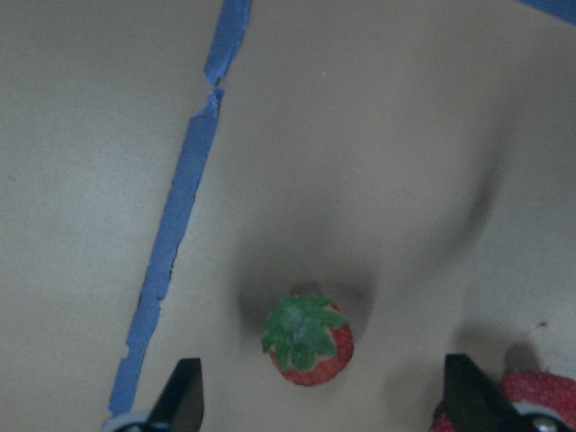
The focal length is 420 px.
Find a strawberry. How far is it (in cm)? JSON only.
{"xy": [307, 337], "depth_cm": 14.0}
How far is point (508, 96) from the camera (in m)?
0.147
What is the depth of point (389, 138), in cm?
15.0
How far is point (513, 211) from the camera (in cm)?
15.8
